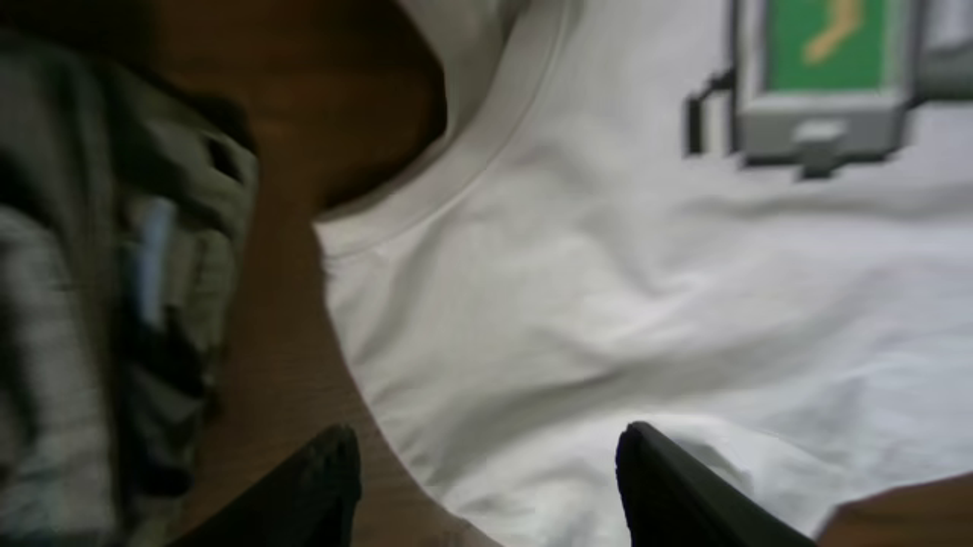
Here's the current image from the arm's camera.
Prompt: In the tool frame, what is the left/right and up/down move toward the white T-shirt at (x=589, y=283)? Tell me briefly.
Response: It's 4.4 centimeters right and 2.7 centimeters down.

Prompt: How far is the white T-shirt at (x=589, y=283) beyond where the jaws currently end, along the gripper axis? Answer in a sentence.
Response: The remaining forward travel before the fingers are even with the white T-shirt at (x=589, y=283) is 12.2 centimeters.

